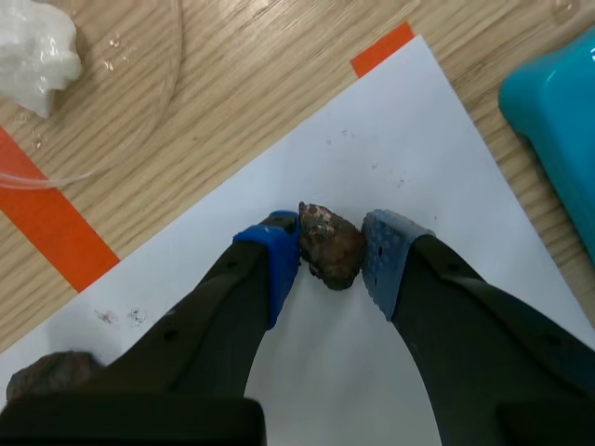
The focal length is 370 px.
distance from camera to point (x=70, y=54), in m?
around 0.10 metres
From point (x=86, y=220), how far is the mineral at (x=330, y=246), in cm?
around 8 centimetres
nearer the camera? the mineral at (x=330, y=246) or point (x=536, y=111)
point (x=536, y=111)
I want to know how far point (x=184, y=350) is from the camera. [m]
around 0.07 metres
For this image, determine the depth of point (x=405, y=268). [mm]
around 107 millimetres
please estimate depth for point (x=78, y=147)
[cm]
around 11 centimetres
